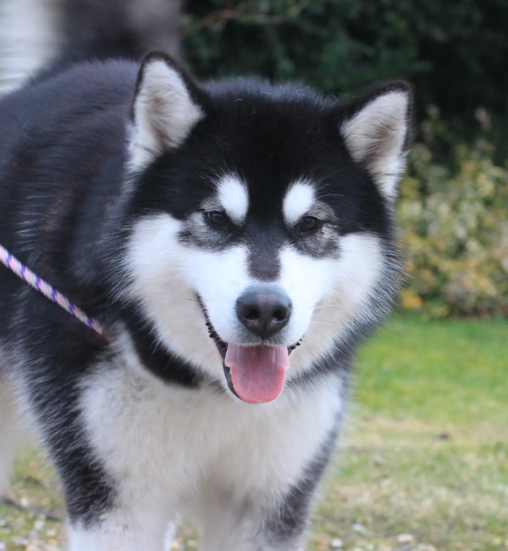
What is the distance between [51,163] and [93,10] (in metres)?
1.15

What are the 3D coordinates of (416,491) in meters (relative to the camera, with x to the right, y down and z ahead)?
(0.90, 1.19, 4.73)

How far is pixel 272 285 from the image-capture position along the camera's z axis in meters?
2.31

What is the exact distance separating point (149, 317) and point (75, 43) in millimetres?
1834

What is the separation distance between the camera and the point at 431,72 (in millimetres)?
11336

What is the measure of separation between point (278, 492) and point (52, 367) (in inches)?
33.7

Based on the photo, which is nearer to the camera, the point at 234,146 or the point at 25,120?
the point at 234,146

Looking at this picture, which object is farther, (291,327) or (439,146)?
(439,146)

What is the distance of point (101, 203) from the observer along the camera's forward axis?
108 inches

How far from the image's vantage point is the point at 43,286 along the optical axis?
112 inches

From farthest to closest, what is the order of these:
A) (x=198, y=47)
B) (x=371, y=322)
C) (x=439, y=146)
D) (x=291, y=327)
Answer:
(x=439, y=146), (x=198, y=47), (x=371, y=322), (x=291, y=327)

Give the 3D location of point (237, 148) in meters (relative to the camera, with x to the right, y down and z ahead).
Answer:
(-0.05, -0.38, 2.54)

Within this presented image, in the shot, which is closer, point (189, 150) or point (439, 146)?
point (189, 150)

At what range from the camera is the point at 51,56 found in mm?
3910

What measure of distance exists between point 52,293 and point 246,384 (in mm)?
771

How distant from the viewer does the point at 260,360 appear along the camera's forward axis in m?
2.50

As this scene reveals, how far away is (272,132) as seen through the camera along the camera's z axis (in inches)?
100

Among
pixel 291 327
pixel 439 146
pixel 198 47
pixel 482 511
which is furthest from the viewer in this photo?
pixel 439 146

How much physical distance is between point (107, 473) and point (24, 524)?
1.61m

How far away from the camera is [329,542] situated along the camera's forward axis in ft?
13.0

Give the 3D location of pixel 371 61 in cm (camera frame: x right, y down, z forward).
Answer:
(143, -261, 1044)

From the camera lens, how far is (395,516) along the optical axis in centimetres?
431

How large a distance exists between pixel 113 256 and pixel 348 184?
2.46 ft
